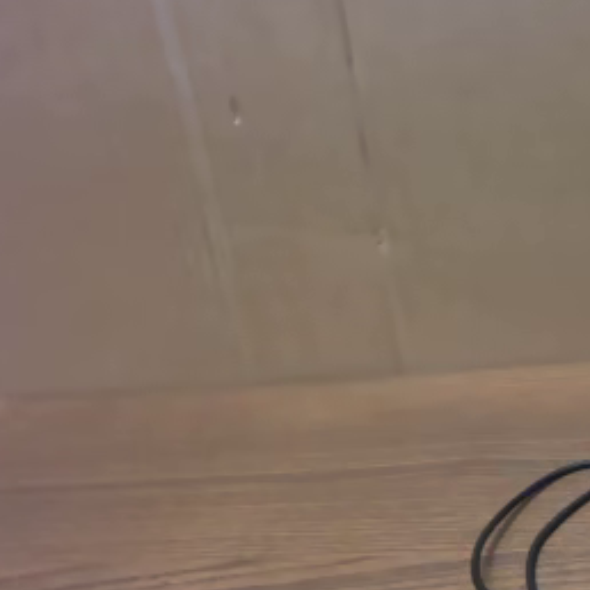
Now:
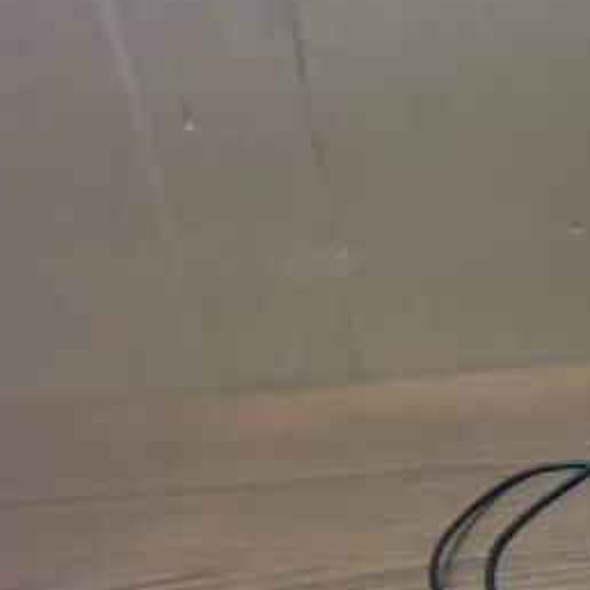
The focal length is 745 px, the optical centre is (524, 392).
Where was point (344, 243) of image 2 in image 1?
[386, 237]
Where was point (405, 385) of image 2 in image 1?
[445, 379]
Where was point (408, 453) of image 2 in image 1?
[448, 447]
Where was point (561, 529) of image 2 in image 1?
out of view
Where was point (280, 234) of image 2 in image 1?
[324, 227]
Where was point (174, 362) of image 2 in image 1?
[218, 352]
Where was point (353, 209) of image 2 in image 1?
[396, 203]
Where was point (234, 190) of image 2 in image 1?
[280, 184]
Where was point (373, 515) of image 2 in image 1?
[414, 508]
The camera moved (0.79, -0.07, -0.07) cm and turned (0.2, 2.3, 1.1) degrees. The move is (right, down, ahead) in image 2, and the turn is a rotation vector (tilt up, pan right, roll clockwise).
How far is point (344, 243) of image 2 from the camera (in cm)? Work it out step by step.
Match in image 1: (386, 237)
Lens distortion: small
With the camera's turn undone = (386, 237) rotated by (-0.2, -2.3, -1.1) degrees = (352, 241)
Shift in x = 352 - 344 = 8 px, too small to triangulate
Depth by eye ≈ 59.2 cm
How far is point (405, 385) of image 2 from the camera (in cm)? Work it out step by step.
Match in image 1: (445, 379)
Lens distortion: small
With the camera's turn undone = (445, 379) rotated by (-0.2, -2.3, -1.1) degrees = (414, 383)
Shift in x = 414 - 405 = 9 px, too small to triangulate
Depth by eye ≈ 61.8 cm
